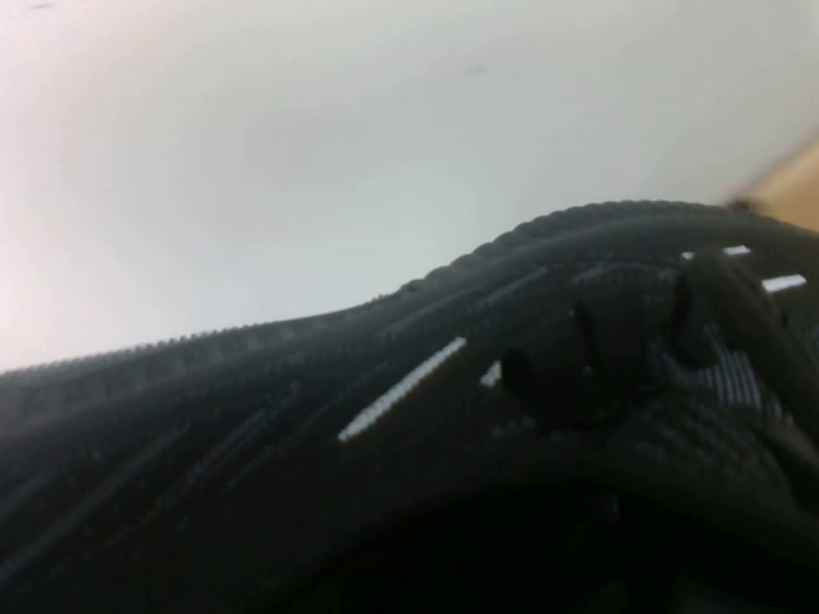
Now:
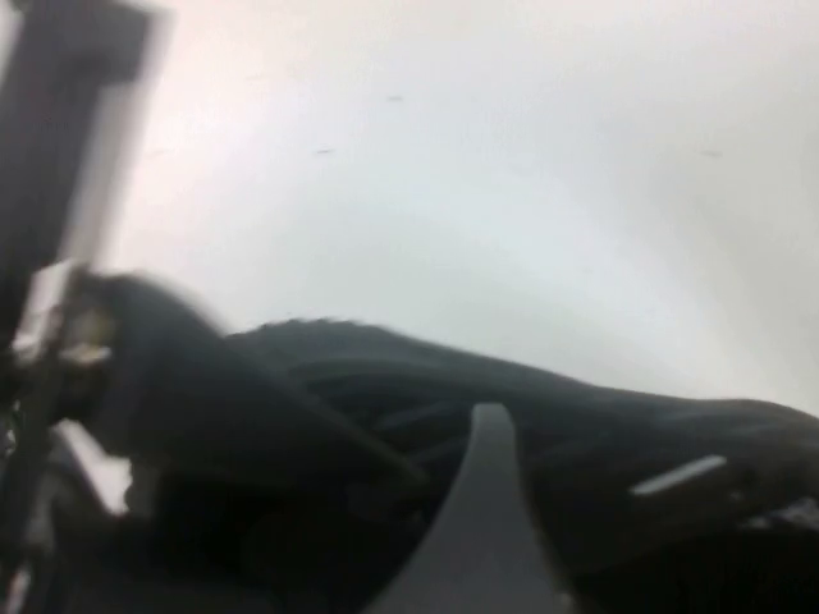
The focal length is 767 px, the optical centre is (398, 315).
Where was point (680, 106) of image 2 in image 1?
[437, 27]
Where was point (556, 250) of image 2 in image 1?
[301, 167]
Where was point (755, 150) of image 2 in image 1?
[506, 81]
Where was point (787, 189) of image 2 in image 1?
[533, 125]
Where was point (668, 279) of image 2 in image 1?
[414, 208]
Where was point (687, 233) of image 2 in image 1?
[436, 161]
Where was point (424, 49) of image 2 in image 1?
out of view
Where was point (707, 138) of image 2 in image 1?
[461, 64]
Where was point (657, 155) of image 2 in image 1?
[411, 76]
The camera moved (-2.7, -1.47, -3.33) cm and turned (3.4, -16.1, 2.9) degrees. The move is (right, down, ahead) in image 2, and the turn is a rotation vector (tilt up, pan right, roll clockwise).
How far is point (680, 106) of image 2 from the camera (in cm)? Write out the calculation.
In image 1: (437, 27)
Lens distortion: small
With the camera's turn undone = (437, 27) rotated by (-3.4, 16.1, -2.9) degrees = (645, 57)
Disparity in y = 57 - 106 = -49 px
Pixels from centre = 57 - 315 = -258 px
Depth = (focal length * move down - pixels from centre * move ahead) / disparity = (767 * (-1.47) - (-258) * (-3.33)) / (-49) = (-1127.49 - 859.14) / (-49) = -1986.63 / (-49) = 40.5 cm
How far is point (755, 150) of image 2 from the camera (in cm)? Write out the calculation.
In image 1: (506, 81)
Lens distortion: small
With the camera's turn undone = (506, 81) rotated by (-3.4, 16.1, -2.9) degrees = (725, 102)
Disparity in y = 102 - 150 = -48 px
Pixels from centre = 102 - 315 = -213 px
Depth = (focal length * move down - pixels from centre * move ahead) / disparity = (767 * (-1.47) - (-213) * (-3.33)) / (-48) = (-1127.49 - 709.29) / (-48) = -1836.78 / (-48) = 38.3 cm
